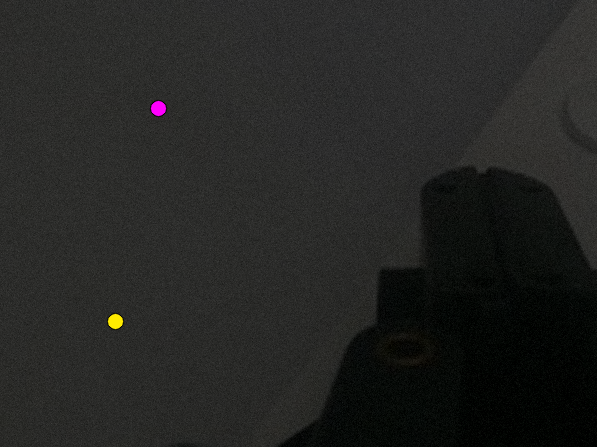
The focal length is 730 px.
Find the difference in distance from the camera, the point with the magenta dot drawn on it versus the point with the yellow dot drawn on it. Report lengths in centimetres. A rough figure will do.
2 cm
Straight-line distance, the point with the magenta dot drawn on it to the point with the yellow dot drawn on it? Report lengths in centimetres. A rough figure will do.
5 cm
